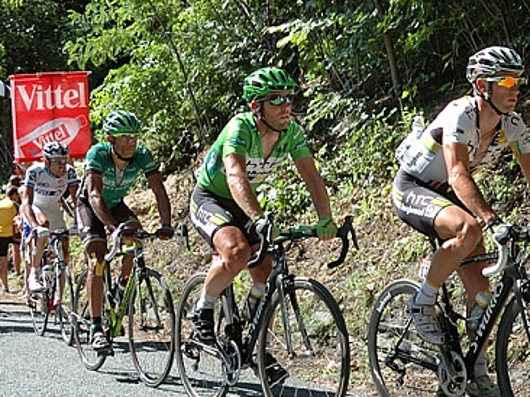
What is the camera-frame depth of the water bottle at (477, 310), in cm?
664.8
